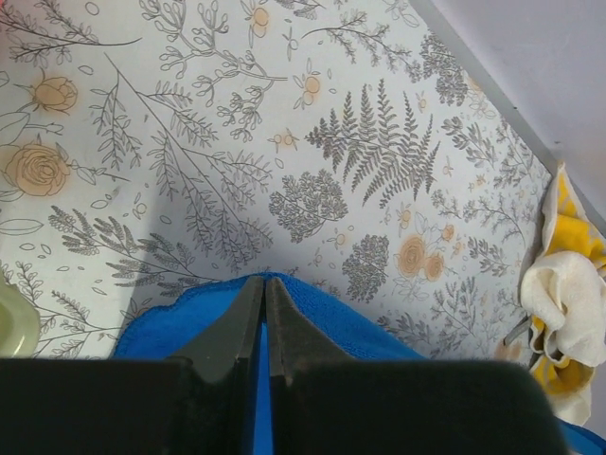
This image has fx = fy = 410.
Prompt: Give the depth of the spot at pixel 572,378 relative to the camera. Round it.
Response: ~65 centimetres

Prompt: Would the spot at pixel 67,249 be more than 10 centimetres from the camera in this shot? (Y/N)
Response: Y

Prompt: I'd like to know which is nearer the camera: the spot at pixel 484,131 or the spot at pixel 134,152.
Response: The spot at pixel 134,152

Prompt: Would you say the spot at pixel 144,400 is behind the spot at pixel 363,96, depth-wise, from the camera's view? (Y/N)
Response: N

